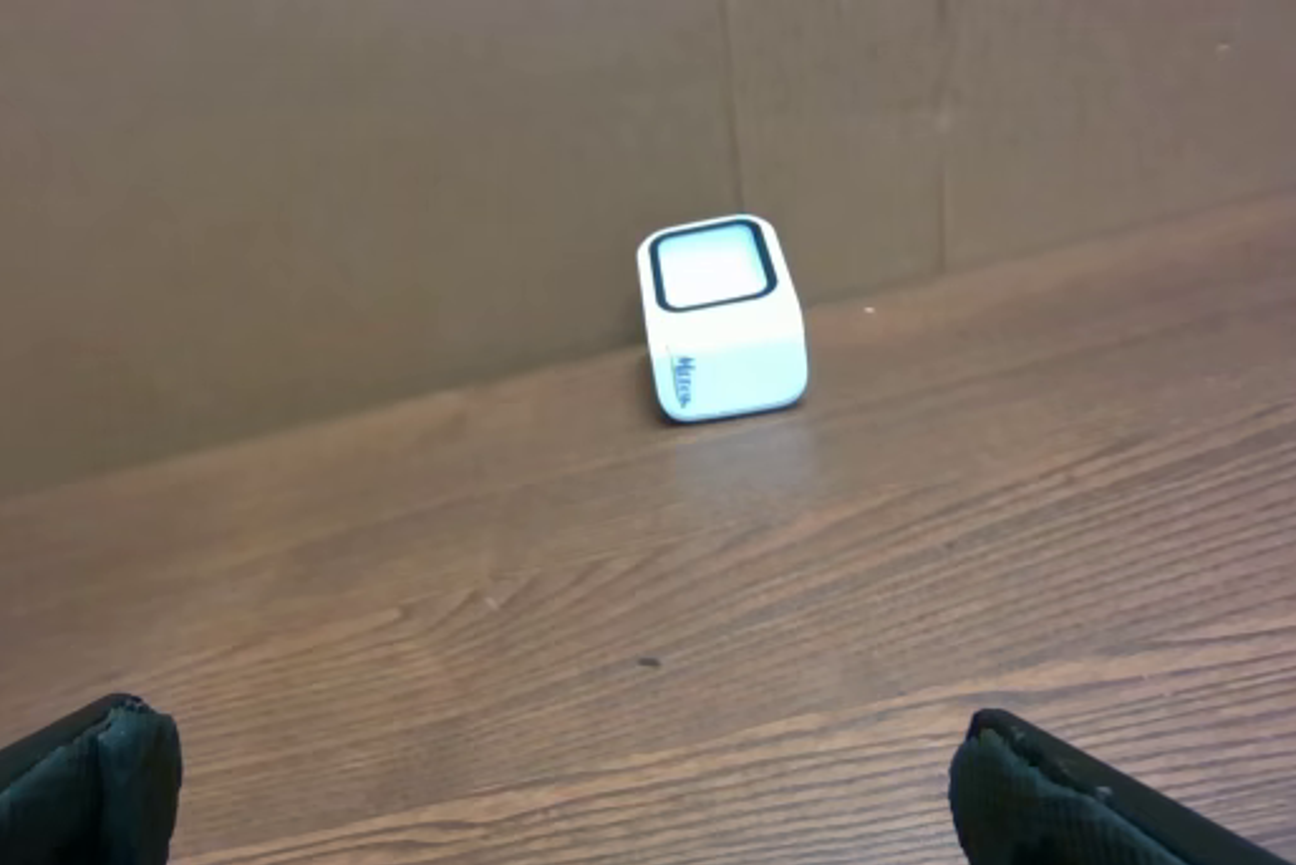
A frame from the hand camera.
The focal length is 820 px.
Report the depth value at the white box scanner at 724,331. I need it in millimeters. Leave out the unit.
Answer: 474
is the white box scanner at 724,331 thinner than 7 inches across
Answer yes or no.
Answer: yes
